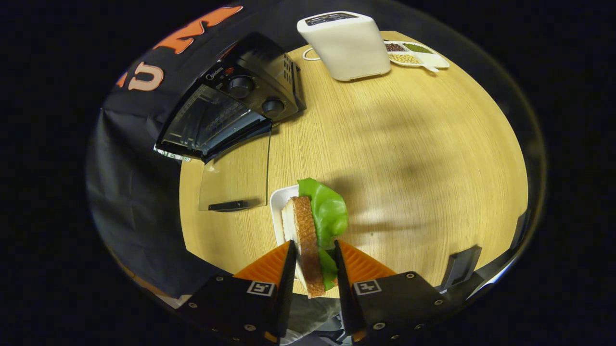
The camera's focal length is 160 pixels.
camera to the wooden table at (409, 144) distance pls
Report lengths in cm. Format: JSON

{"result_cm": 19.1}

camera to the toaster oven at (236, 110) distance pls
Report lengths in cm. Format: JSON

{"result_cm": 32.9}

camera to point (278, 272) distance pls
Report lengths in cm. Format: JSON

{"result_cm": 8.8}

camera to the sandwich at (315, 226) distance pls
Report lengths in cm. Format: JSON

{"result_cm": 12.1}

